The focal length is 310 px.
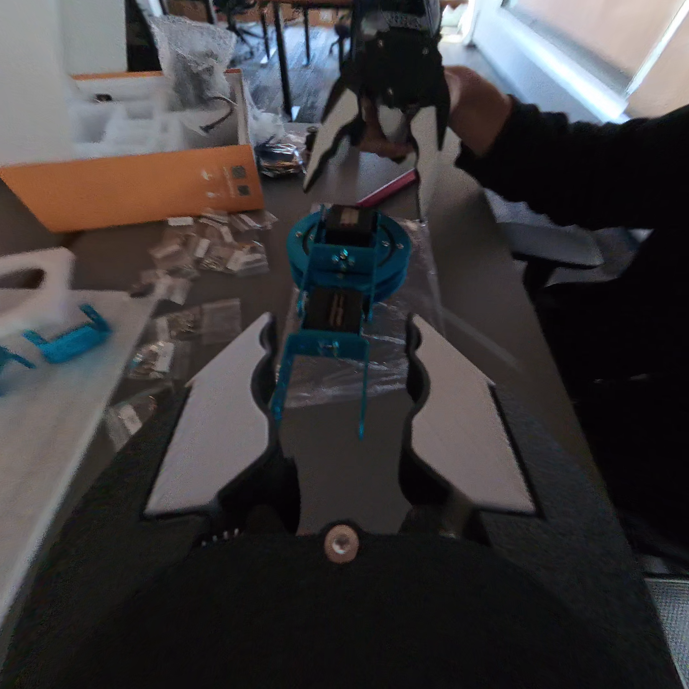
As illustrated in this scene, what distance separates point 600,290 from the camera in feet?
1.411

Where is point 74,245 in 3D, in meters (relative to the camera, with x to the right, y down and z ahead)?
(-0.351, -0.127, 0.404)

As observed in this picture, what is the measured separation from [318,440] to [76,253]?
0.397 metres

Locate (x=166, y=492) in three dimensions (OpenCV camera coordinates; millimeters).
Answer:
(-36, 30, 63)

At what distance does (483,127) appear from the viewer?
0.370 metres

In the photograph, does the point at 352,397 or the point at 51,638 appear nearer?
the point at 51,638

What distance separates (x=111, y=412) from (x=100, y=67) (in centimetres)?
63.0

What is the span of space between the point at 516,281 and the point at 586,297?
151 mm

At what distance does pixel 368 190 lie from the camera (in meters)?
0.499

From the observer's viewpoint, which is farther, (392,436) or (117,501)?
(392,436)

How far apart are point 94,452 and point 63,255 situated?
10.15 inches

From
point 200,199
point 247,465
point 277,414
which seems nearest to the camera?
point 247,465

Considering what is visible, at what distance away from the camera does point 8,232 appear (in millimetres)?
417

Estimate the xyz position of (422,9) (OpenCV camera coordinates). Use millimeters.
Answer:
(60, -256, 236)

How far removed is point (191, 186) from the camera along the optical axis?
407 mm

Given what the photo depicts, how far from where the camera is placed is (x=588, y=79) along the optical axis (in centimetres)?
209.2

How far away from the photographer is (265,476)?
0.069 metres

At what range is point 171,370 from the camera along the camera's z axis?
0.298 m

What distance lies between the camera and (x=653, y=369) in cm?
32.4

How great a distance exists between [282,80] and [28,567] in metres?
2.859

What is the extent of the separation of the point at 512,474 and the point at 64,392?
36.1 centimetres

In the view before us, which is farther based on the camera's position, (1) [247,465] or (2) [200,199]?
(2) [200,199]

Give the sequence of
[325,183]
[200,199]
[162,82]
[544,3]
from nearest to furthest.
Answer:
[200,199], [325,183], [162,82], [544,3]
